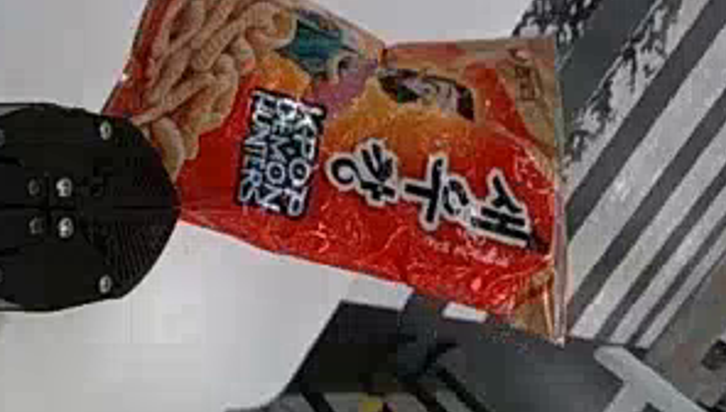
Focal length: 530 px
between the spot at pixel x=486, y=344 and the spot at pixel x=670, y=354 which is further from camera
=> The spot at pixel x=670, y=354
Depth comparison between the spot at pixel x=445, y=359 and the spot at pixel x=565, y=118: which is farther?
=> The spot at pixel x=445, y=359
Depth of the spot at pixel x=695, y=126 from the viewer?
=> Approx. 10.2 feet
